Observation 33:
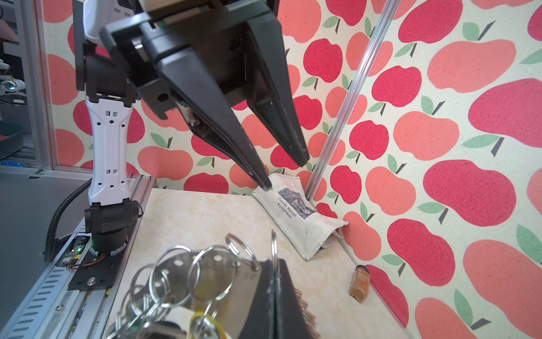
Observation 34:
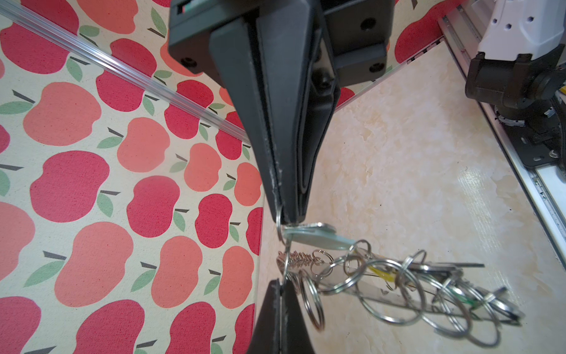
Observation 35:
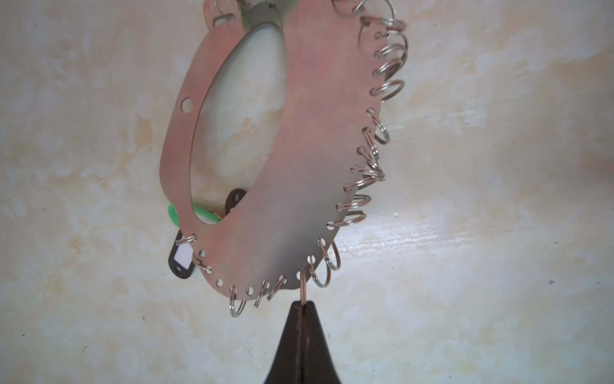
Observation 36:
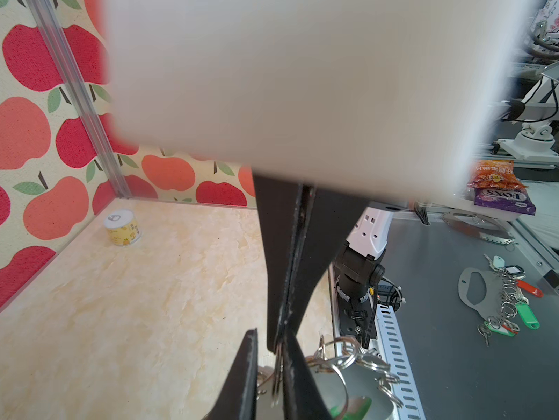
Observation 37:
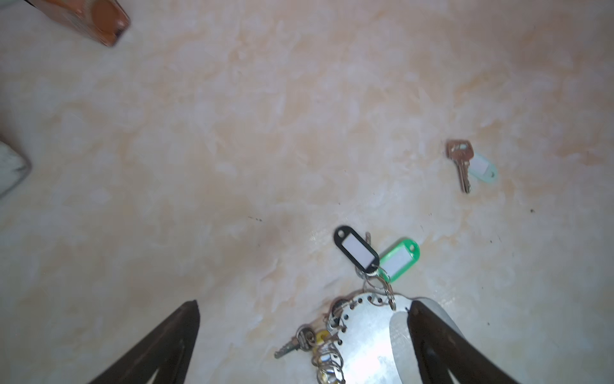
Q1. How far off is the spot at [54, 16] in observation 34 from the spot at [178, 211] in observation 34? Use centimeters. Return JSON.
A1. {"answer_cm": 61.7}

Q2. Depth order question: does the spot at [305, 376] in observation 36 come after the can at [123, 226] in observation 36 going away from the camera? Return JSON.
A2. {"answer": false}

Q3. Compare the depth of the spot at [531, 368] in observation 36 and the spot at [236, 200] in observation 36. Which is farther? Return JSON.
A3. {"answer": "spot at [236, 200] in observation 36"}

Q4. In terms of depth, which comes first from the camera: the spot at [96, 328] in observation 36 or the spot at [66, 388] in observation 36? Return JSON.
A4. {"answer": "spot at [66, 388] in observation 36"}

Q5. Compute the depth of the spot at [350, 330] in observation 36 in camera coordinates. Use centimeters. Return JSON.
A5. {"answer_cm": 47.7}

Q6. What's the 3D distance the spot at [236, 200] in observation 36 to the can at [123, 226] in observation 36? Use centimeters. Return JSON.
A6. {"answer_cm": 35.0}

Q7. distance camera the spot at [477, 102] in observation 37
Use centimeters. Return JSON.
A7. {"answer_cm": 24.0}

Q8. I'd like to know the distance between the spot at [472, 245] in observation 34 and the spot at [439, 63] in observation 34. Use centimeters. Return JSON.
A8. {"answer_cm": 38.9}

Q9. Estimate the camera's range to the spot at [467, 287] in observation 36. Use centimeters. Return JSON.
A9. {"answer_cm": 56.1}

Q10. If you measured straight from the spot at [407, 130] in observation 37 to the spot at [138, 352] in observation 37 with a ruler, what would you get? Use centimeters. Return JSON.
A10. {"answer_cm": 25.7}

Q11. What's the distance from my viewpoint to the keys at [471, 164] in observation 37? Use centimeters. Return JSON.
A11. {"answer_cm": 22.5}

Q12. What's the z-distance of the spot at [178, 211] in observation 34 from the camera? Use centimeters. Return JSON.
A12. {"answer_cm": 69.8}

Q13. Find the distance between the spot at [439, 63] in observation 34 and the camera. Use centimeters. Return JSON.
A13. {"answer_cm": 49.6}

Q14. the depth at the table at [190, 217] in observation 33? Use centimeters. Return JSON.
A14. {"answer_cm": 63.1}

